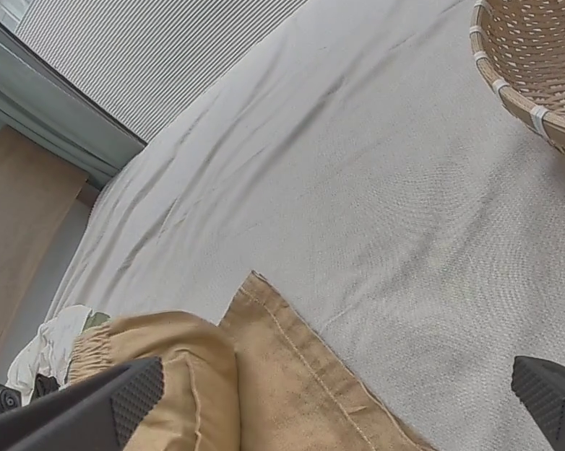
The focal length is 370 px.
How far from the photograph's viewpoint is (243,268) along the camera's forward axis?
1.354 ft

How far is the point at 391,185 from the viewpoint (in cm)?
30.9

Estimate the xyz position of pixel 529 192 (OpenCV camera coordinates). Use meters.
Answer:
(0.156, -0.018, 0.204)

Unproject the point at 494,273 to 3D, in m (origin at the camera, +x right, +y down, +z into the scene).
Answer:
(0.124, 0.031, 0.200)

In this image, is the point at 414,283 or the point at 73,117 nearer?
the point at 414,283

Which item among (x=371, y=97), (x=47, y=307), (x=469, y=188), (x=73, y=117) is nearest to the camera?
(x=469, y=188)

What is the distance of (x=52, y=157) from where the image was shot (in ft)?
4.40

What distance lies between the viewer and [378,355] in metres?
0.23

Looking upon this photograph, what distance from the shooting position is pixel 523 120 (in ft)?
0.50

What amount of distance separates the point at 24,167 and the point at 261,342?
4.398 ft

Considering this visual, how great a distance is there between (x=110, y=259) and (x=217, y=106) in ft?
1.46

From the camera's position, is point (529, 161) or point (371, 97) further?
point (371, 97)

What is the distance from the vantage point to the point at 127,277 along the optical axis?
684mm

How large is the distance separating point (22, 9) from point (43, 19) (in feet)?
0.32

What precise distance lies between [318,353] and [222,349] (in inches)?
3.27

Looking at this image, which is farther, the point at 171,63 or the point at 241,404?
the point at 171,63

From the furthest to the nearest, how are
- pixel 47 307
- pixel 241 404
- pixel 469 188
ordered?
pixel 47 307 → pixel 241 404 → pixel 469 188

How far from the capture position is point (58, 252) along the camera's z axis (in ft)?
3.98

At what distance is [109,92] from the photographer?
1312 mm

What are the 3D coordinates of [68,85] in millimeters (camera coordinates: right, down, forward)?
(-822, -502, 1268)

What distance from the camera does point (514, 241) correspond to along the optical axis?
19.9cm

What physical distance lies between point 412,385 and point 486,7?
0.830 ft

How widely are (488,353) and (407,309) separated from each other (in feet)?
0.21
